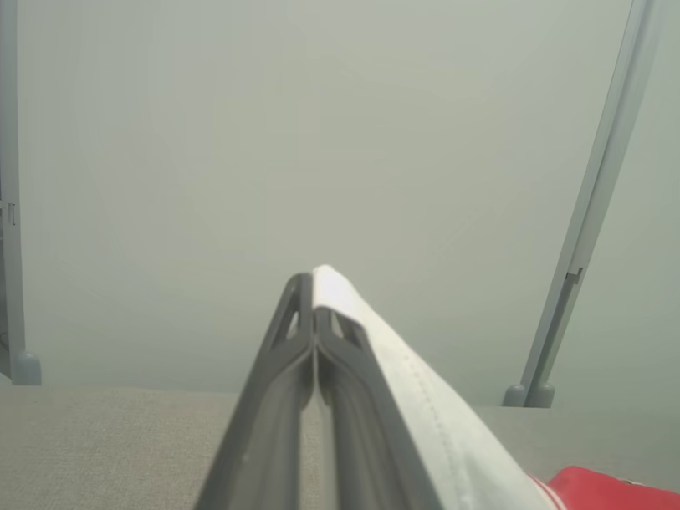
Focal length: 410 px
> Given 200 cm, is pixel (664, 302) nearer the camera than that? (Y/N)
Y
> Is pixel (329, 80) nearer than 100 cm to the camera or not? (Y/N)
Y
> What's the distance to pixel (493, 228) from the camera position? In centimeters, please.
76.4 cm
